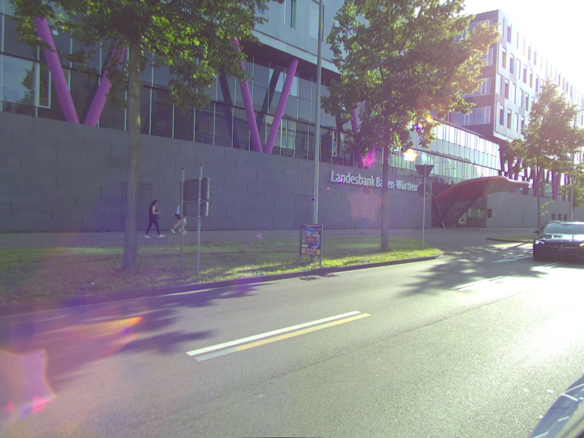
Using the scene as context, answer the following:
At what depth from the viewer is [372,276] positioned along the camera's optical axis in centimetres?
914

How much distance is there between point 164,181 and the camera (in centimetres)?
1940

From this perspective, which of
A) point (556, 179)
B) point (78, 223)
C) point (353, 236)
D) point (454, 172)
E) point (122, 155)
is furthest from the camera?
point (556, 179)

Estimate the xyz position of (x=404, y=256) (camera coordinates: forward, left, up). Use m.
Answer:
(12.61, -3.87, -1.24)

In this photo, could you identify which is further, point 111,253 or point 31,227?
point 31,227

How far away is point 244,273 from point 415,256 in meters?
7.22

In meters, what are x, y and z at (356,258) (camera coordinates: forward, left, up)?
(11.79, -2.08, -1.22)

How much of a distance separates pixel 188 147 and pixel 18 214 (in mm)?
8547

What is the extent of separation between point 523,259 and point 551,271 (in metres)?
3.03

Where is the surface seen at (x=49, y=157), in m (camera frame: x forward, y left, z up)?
(15.86, 10.86, 2.65)

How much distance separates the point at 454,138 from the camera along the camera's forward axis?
140 feet

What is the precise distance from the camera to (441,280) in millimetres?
8805

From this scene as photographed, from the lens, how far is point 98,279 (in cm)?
728

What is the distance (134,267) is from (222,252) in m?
4.30

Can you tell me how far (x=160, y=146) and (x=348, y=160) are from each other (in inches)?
662

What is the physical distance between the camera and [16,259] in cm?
912

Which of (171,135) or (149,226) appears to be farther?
(171,135)

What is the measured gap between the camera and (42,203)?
1578 centimetres

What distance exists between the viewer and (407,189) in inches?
1370

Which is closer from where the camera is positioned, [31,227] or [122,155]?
[31,227]

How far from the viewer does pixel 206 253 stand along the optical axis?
39.2 ft

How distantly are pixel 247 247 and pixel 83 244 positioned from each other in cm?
579

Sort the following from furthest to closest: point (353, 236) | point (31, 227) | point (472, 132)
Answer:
point (472, 132) > point (353, 236) > point (31, 227)
